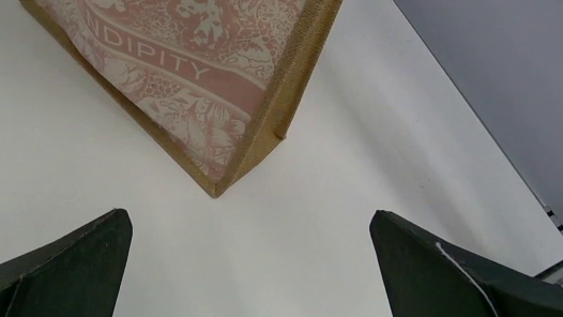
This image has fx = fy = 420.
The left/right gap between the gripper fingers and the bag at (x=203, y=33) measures 46 mm left.
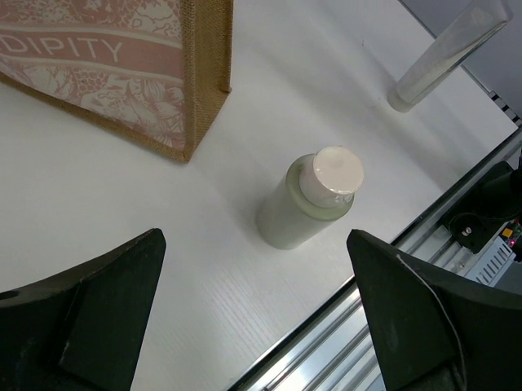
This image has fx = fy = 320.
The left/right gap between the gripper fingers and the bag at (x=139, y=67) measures 115 mm left.
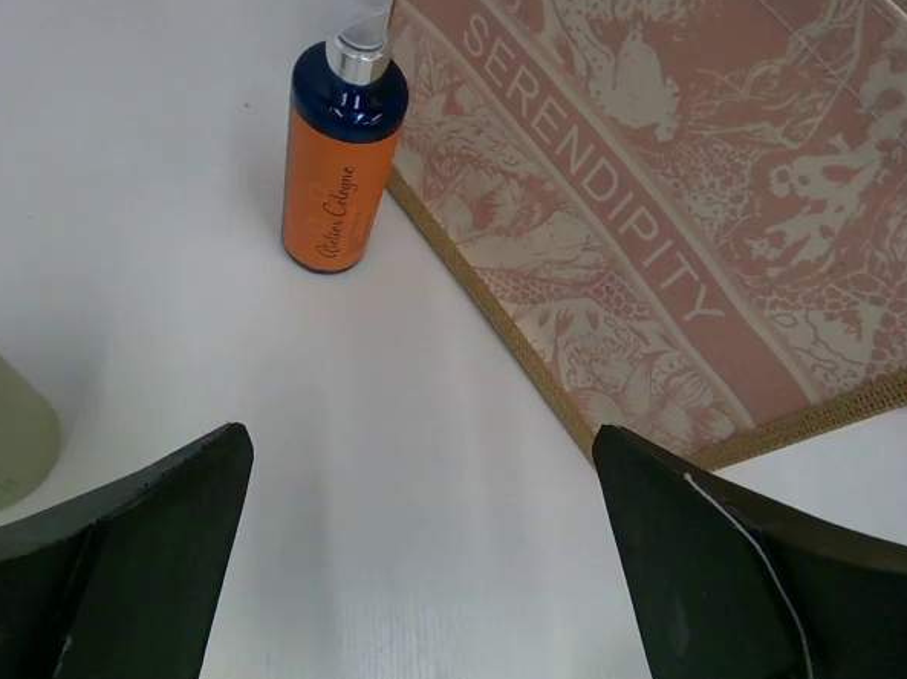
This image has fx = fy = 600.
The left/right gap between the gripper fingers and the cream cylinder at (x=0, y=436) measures 173 mm left.
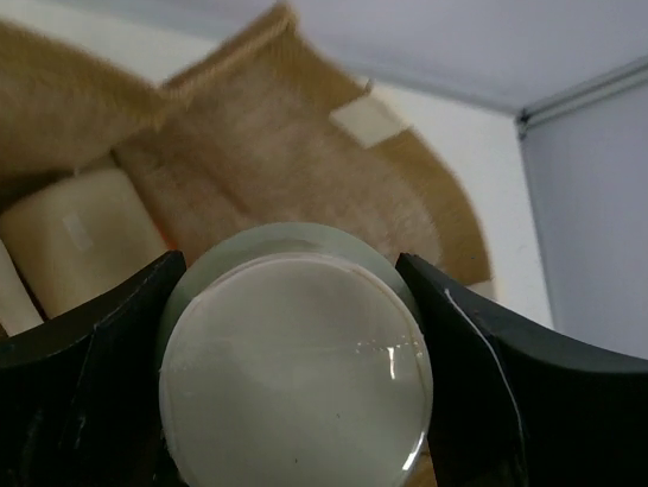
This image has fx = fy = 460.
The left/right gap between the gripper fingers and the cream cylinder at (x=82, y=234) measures 125 mm left.
